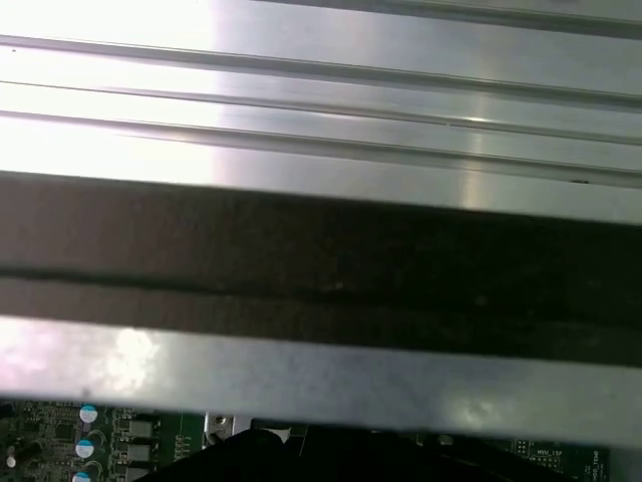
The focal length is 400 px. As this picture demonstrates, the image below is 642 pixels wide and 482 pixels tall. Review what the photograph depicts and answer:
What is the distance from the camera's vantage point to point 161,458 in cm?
17.7

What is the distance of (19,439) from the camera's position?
177 mm

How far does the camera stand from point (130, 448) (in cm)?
17.1

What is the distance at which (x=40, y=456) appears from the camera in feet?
0.581

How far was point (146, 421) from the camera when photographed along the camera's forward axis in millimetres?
171

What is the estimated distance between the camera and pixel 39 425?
0.178 metres

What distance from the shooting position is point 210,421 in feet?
0.568

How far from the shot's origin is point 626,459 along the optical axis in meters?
0.181

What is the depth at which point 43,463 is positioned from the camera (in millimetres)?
177
